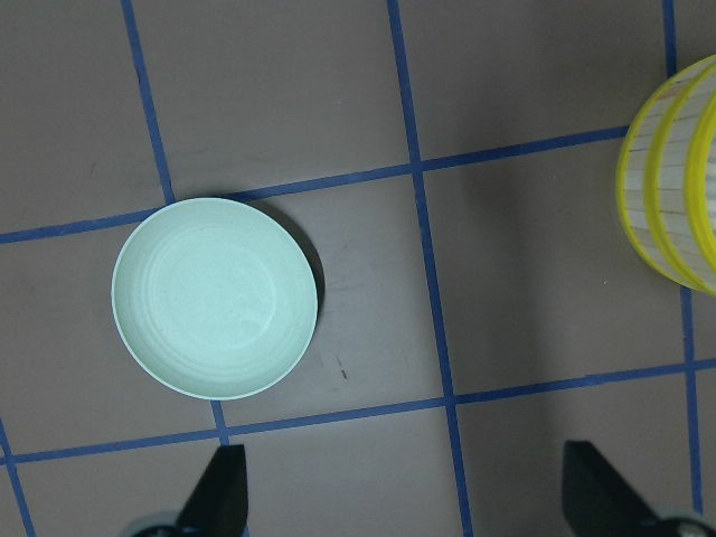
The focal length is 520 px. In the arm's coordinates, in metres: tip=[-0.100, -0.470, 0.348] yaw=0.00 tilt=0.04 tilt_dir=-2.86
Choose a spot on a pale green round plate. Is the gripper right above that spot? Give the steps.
Pale green round plate: pixel (214, 295)
Where the gripper would land: (390, 282)
Error right in the picture ≈ -0.179 m
Error up in the picture ≈ -0.011 m
Picture right, in the arm's axes = (cos(yaw), sin(yaw)) = (cos(0.00), sin(0.00)) = (1.000, 0.000)
Picture up, in the arm's axes = (-sin(yaw), cos(yaw)) = (0.000, 1.000)
Move = error right · picture right + error up · picture up = -0.179 · (1.000, 0.000) + (-0.011) · (0.000, 1.000) = (-0.179, -0.011) m
Target = tip + move = (-0.100, -0.470) + (-0.179, -0.011) = (-0.279, -0.481) m
Distance to move = √((-0.179)² + (-0.011)²) = 0.179 m
Lined up (within 0.02 m)? 0.179 ≥ 0.02, so no
